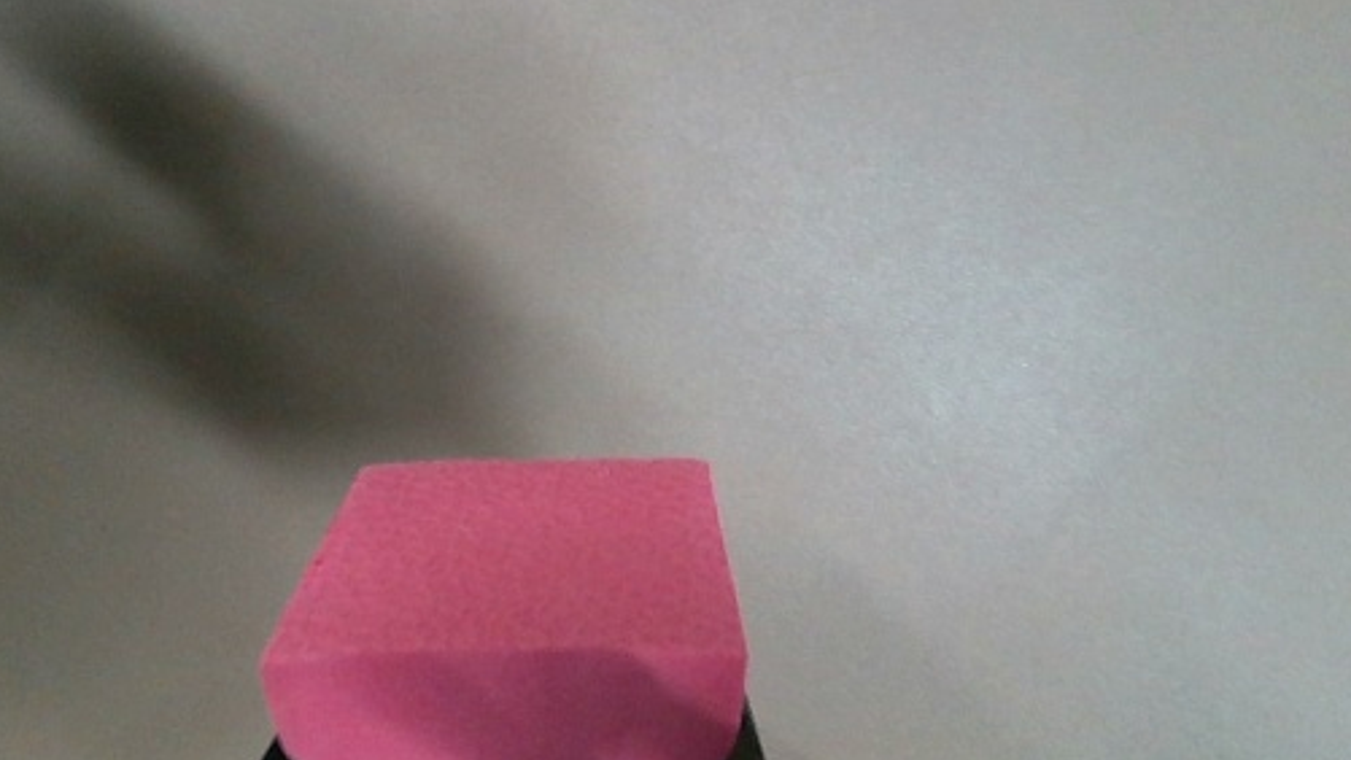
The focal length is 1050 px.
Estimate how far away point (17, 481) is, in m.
0.29
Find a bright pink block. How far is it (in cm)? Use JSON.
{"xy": [508, 658], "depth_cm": 11.9}
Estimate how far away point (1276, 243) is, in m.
0.28
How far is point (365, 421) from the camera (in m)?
0.29
